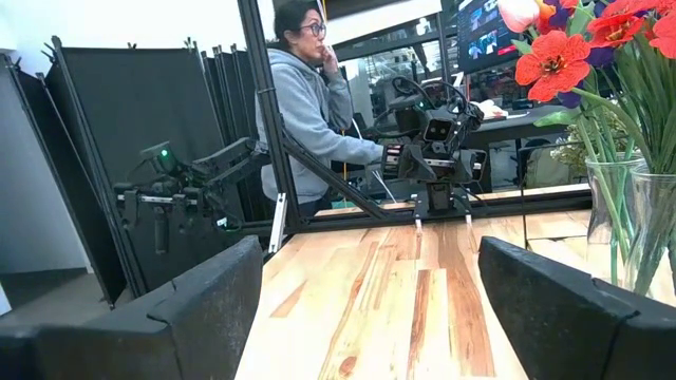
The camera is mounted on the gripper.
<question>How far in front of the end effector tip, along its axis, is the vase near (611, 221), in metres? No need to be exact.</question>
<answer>0.19</answer>
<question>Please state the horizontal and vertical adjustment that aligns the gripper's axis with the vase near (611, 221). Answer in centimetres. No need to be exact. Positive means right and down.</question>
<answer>(23, 8)</answer>
